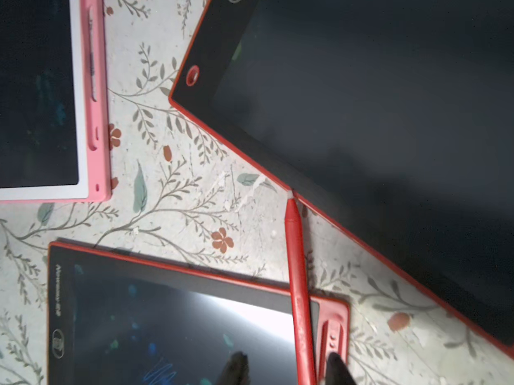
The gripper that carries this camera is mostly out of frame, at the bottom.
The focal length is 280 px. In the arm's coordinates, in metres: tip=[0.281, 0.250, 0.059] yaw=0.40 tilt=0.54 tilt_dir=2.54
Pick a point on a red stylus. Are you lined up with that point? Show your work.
Red stylus: pixel (301, 310)
Spot straight below the gripper: (319, 315)
Gap right in the image ≈ -0.009 m
Gap up in the image ≈ 0.003 m
Image right, in the arm's axes = (cos(yaw), sin(yaw)) = (cos(0.40), sin(0.40)) = (0.921, 0.389)
Image up, in the arm's axes = (-sin(yaw), cos(yaw)) = (-0.389, 0.921)
Move = gap right × image right + gap up × image up = -0.009 × (0.921, 0.389) + 0.003 × (-0.389, 0.921) = (-0.009, -0.001) m
New position = tip + move = (0.281, 0.250) + (-0.009, -0.001) = (0.272, 0.249) m
Distance to move = √((-0.009)² + (-0.001)²) = 0.009 m
Lined up (within 0.02 m)? 0.009 < 0.02, so yes
